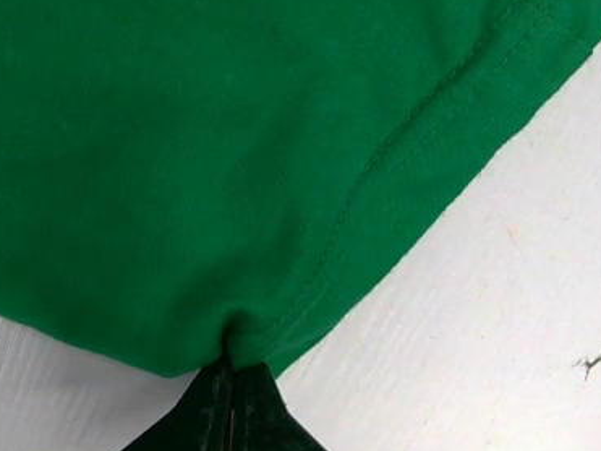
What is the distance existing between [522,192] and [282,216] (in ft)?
0.223

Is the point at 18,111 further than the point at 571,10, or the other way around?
the point at 571,10

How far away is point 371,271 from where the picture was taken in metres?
0.155

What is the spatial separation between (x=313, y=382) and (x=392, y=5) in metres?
0.090

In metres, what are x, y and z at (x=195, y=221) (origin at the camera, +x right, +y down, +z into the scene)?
(-0.022, -0.001, 0.131)

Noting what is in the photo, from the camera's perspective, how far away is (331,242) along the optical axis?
0.475 ft

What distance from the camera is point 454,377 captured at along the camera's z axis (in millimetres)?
183

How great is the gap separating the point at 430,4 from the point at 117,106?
66 millimetres

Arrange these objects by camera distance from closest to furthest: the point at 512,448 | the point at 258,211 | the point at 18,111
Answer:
the point at 18,111 < the point at 258,211 < the point at 512,448

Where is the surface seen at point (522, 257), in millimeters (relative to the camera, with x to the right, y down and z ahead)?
(61, 9, 177)

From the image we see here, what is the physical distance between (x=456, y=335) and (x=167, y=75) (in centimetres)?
10.6

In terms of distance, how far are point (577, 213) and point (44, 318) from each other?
141 mm

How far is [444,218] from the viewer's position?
6.32 inches

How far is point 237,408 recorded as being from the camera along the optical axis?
105 millimetres

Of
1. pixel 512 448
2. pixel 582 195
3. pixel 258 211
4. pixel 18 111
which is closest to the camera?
pixel 18 111

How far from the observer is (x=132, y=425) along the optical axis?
0.469ft

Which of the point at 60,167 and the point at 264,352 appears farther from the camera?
the point at 264,352

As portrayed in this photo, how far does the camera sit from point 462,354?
0.181 m

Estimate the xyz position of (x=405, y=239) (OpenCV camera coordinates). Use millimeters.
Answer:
(25, 4, 155)

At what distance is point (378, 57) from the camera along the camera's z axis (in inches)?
5.37

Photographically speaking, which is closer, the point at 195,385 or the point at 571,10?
the point at 195,385

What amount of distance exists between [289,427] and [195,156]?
0.192 feet

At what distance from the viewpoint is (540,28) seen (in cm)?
14.5
